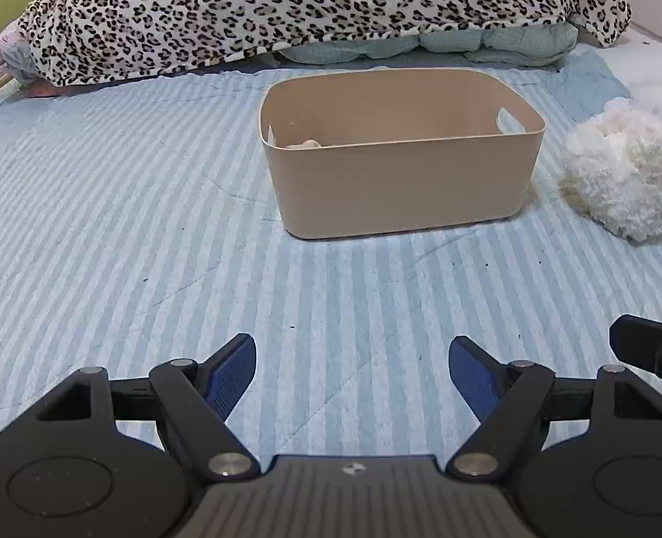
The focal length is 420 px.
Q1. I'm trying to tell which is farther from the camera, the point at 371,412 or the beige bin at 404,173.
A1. The beige bin at 404,173.

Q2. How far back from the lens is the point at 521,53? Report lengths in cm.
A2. 78.5 cm.

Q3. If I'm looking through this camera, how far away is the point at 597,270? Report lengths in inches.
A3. 15.0 in.

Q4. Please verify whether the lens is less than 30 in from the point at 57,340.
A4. Yes.

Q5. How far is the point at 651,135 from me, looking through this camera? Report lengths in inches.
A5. 13.3 in.

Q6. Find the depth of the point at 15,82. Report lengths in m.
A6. 0.932 m.

